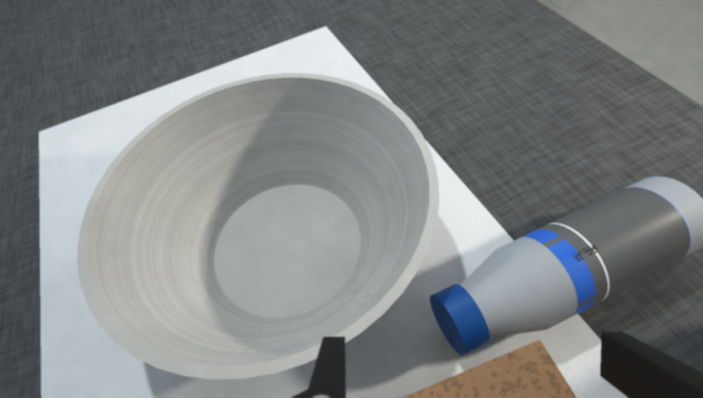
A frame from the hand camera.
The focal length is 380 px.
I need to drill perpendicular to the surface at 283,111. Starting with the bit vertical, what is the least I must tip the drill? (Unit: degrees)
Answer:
60°.
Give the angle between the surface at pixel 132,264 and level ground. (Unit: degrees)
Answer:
59°.
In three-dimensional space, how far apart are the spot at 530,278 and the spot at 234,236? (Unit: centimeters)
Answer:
16.8 centimetres.
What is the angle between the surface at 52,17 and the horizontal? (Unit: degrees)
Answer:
0°.
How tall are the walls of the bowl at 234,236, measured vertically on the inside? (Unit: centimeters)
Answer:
5.9 centimetres.
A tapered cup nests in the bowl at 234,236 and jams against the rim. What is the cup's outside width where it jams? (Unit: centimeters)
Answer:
16.1 centimetres.
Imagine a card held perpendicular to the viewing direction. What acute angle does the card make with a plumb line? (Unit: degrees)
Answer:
55°.
